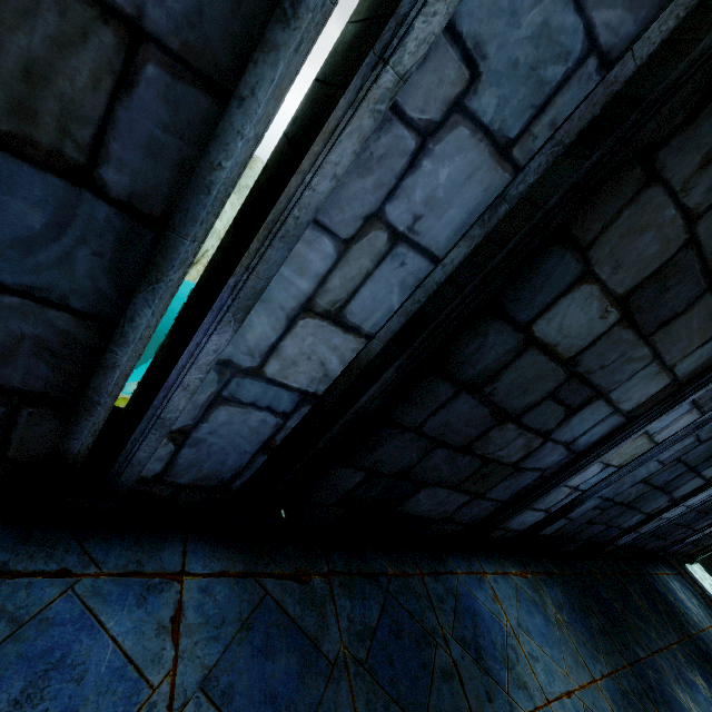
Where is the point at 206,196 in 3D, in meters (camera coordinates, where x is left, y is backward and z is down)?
(0.48, -1.15, -0.51)

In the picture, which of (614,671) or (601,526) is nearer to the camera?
(614,671)

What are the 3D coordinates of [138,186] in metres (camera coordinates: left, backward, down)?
(0.67, -1.09, -0.52)

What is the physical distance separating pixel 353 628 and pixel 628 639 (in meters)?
4.88

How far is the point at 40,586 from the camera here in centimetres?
164

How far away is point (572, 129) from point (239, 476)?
7.65 feet

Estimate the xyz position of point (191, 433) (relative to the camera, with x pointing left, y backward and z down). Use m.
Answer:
(0.85, -1.83, 0.40)

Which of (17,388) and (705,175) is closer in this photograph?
(17,388)

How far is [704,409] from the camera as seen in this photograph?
3.45 metres

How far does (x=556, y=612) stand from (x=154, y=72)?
19.0 feet

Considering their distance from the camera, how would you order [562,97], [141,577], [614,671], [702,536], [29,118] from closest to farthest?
1. [29,118]
2. [562,97]
3. [141,577]
4. [614,671]
5. [702,536]

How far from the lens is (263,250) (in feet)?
4.35

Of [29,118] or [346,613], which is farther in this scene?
[346,613]

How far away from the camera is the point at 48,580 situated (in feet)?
5.47

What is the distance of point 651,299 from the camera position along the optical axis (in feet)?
6.99

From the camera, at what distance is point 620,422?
3.12 m

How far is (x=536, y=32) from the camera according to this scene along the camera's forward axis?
112cm

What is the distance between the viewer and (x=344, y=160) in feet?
3.89

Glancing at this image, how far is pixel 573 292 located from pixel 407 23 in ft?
4.86

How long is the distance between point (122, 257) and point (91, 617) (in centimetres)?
169

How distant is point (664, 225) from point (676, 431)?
2.88m

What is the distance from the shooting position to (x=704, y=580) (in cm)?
1057

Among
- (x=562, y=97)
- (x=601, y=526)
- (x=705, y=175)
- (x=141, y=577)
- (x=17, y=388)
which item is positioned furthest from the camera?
(x=601, y=526)
